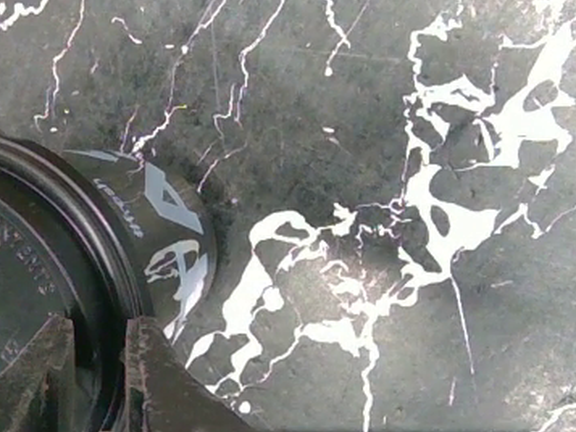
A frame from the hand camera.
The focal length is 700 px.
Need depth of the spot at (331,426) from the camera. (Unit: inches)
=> approximately 9.7 in
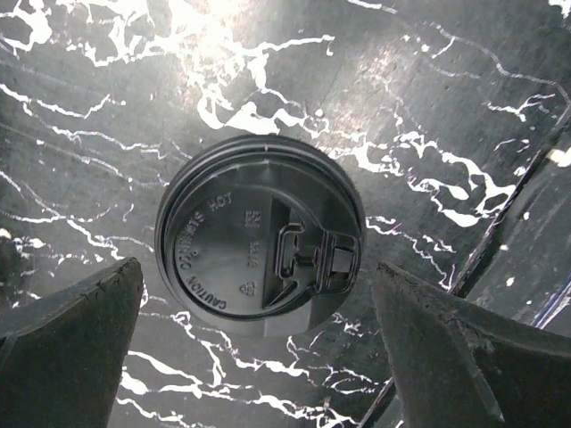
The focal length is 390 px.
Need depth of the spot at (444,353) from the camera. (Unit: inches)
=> approximately 3.6 in
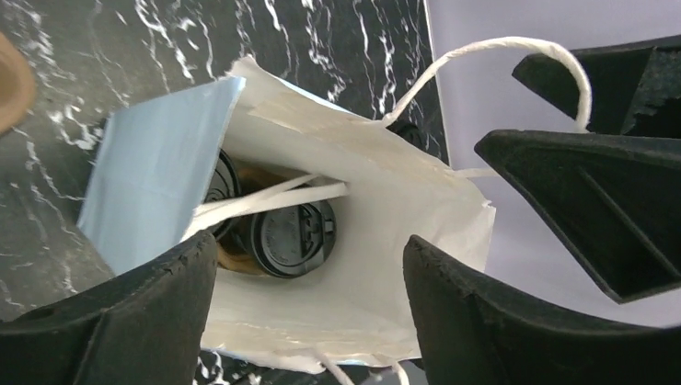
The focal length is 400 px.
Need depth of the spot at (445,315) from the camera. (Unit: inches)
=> approximately 4.0 in
